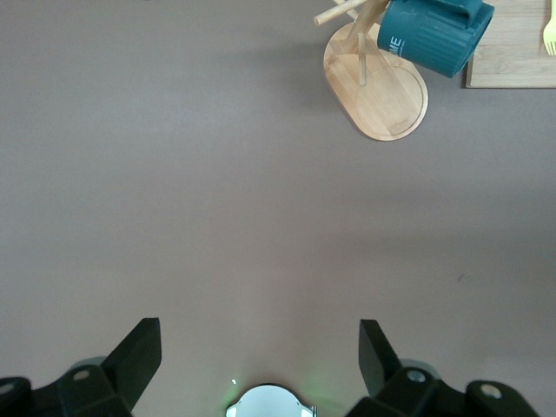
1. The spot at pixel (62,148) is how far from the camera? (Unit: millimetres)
648 mm
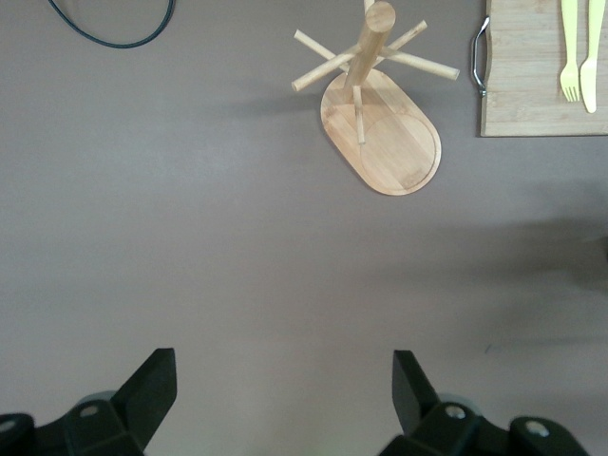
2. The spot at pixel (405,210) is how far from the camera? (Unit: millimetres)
607 mm
